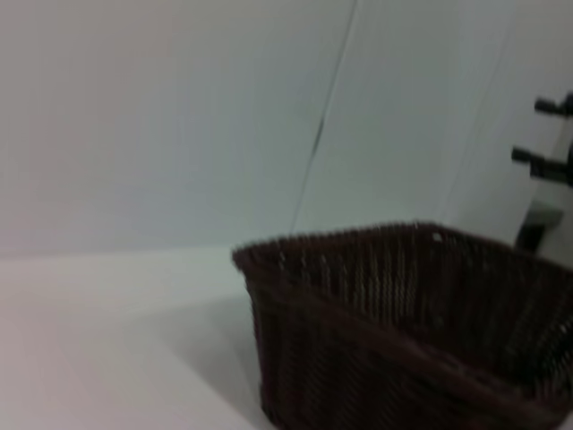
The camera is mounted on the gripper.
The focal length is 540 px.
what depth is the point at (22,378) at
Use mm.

369 mm

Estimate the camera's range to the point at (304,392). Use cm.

35.3 cm

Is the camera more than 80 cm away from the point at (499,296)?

No

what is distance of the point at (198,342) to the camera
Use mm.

462 mm

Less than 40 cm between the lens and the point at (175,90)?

No

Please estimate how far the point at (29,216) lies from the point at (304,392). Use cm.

30.3 cm

